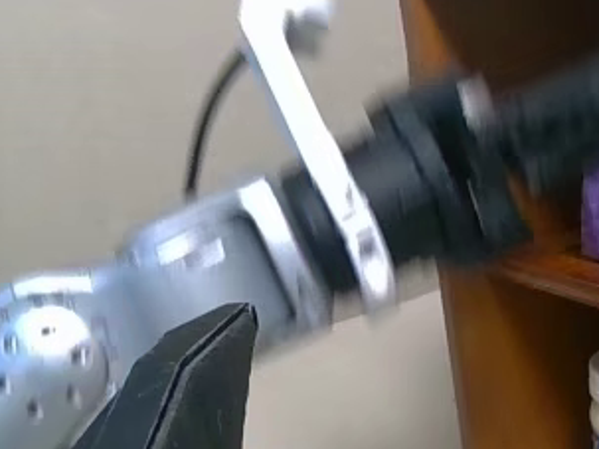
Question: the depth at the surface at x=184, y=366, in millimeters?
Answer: Roughly 89mm from the viewpoint.

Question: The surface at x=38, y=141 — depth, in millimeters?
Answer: Its depth is about 687mm.

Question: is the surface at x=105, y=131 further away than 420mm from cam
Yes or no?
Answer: Yes.

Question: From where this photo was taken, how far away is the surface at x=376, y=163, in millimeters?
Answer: Around 237mm.

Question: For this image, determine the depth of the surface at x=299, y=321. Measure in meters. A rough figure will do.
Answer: It's about 0.24m away.

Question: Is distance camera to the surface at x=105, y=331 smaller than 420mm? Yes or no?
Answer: Yes.

